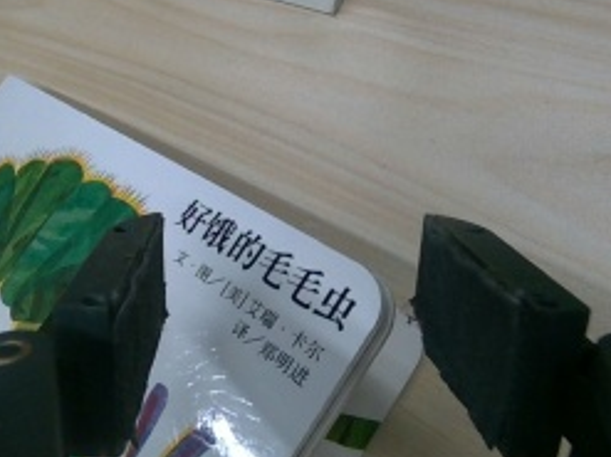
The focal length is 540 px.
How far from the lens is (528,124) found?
0.534 feet

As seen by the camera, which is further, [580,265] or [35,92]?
[35,92]

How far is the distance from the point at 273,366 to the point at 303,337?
11 millimetres

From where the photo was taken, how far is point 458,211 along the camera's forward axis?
16.0 cm

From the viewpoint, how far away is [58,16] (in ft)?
0.73

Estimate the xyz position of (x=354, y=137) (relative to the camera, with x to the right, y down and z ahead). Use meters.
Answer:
(0.015, -0.029, 0.174)

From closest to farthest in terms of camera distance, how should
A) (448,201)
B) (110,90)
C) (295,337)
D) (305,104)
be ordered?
(295,337) < (448,201) < (305,104) < (110,90)

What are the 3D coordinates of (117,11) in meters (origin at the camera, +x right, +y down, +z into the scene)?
(-0.079, -0.091, 0.215)

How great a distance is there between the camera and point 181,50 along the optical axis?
0.20 meters

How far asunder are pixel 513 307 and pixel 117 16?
0.20m

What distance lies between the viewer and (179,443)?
13.9 cm

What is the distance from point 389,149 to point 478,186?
0.03 metres

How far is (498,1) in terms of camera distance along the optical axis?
176mm

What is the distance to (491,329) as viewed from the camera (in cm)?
7.7

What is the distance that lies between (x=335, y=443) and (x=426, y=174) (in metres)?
0.08

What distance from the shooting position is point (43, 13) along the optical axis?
0.23m

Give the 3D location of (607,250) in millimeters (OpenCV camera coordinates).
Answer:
(77, 6, 148)

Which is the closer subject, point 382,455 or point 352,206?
point 382,455

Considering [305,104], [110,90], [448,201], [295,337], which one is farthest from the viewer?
[110,90]

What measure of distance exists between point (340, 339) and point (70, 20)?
0.606 ft

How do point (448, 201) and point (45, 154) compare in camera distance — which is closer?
point (448, 201)

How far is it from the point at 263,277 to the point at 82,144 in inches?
3.65

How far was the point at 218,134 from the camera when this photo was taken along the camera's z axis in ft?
0.61
